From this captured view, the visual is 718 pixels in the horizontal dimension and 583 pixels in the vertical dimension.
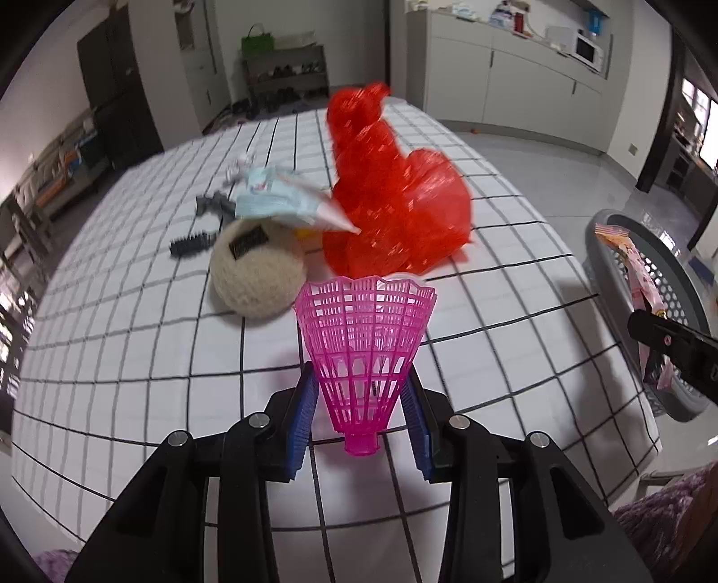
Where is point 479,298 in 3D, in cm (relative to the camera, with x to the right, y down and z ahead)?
(8.4, -0.1, 18.0)

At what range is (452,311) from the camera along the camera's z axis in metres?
0.175

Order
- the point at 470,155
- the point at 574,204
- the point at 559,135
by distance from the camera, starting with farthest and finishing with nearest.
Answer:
the point at 559,135 → the point at 574,204 → the point at 470,155

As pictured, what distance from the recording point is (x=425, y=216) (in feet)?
0.551

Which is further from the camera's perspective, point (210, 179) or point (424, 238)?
point (210, 179)

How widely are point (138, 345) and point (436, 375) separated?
22.0cm

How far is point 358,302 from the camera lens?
0.102m

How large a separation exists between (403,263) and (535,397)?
4.91 inches

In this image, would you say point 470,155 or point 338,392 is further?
point 470,155

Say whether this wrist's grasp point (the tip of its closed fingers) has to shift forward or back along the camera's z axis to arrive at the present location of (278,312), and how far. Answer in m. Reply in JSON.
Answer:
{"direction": "forward", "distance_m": 0.049}

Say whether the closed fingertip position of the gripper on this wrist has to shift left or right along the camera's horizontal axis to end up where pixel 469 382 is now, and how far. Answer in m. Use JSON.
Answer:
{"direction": "right", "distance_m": 0.064}

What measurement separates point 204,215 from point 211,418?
21.8 cm

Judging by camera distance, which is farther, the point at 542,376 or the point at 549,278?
the point at 549,278

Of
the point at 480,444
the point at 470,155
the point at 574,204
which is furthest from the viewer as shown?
the point at 574,204

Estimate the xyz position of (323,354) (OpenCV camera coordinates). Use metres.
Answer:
(-0.014, 0.021, 0.104)

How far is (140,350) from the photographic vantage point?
0.530 feet

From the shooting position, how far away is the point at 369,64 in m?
2.086

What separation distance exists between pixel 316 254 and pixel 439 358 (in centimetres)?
12.0

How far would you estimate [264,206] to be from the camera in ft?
0.473

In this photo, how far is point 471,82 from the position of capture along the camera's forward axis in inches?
45.94

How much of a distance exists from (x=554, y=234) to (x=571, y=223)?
108.3 cm

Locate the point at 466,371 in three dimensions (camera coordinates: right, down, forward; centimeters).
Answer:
(6.3, 4.2, 15.0)

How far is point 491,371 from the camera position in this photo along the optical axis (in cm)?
14.8

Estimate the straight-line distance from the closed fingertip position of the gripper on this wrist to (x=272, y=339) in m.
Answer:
0.067

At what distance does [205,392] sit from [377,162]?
0.576 feet

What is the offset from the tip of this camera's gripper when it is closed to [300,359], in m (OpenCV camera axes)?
(-0.035, 0.001, 0.029)

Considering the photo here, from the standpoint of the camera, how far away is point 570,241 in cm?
86.3
